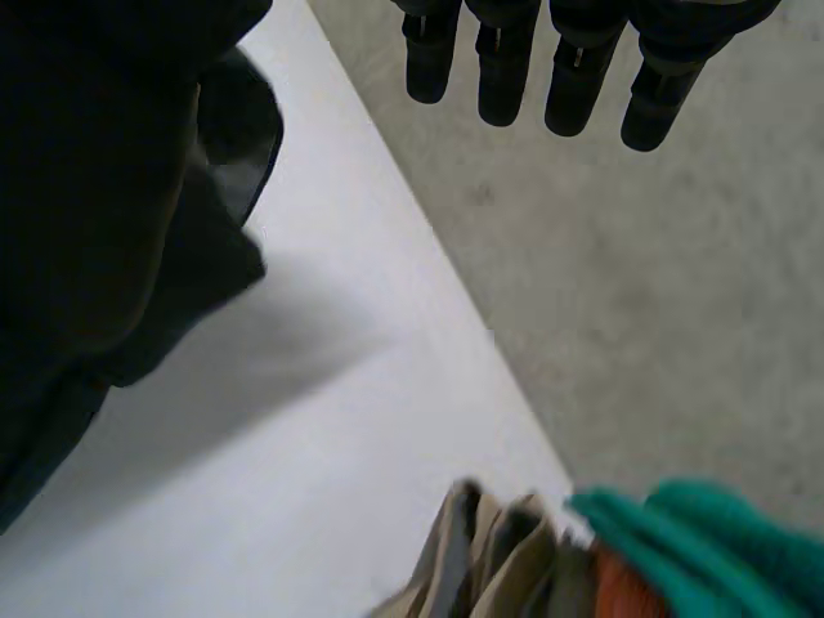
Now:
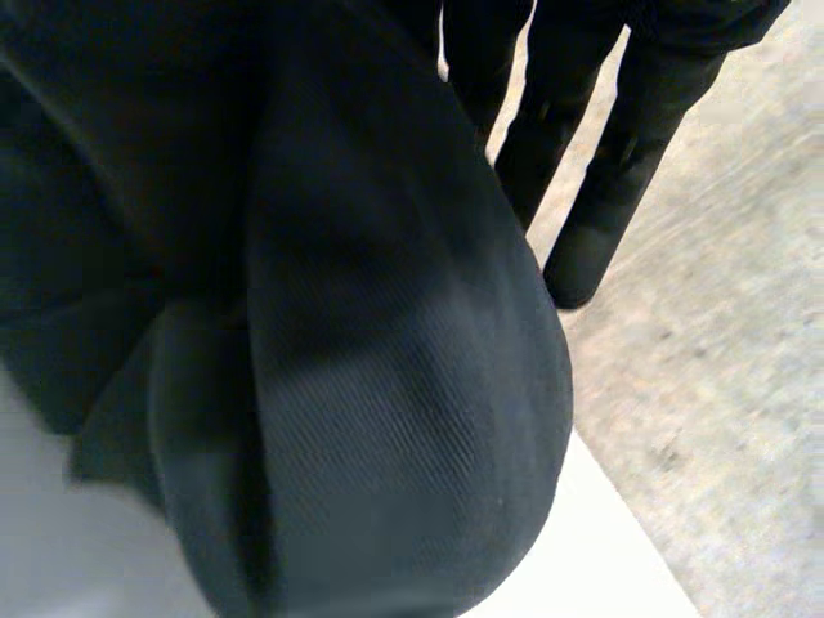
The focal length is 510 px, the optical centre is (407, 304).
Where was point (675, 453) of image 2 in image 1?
[487, 191]
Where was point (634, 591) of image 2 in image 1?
[385, 276]
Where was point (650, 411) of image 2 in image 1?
[471, 149]
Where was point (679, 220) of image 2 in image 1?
out of view
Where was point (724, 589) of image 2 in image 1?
[512, 308]
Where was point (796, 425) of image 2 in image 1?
[595, 159]
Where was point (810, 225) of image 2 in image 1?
out of view
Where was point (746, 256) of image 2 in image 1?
out of view
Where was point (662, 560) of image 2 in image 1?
[466, 287]
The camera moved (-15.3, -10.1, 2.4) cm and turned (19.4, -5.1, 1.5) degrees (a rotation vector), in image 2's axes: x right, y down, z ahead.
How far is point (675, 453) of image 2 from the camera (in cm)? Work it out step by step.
Match in image 1: (487, 191)
Lens distortion: small
Corrected for the turn = (487, 191) rotated by (-19.4, 5.1, -1.5) degrees = (532, 363)
Disparity in x = 532 − 675 = -143 px
Pixels from centre = 532 − 407 = 125 px
Depth = (focal length × move right − pixels from centre × move ahead) / disparity = (510 × (-15.3) − 125 × 2.4) / (-143) = (-7803 − 300) / (-143) = -8103 / (-143) = 56.7 cm
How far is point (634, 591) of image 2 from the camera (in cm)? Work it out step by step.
Match in image 1: (385, 276)
Lens distortion: small
Corrected for the turn = (385, 276) rotated by (-19.4, 5.1, -1.5) degrees = (432, 453)
Disparity in x = 432 − 634 = -202 px
Pixels from centre = 432 − 407 = 25 px
Depth = (focal length × move right − pixels from centre × move ahead) / disparity = (510 × (-15.3) − 25 × 2.4) / (-202) = (-7803 − 60) / (-202) = -7863 / (-202) = 38.9 cm
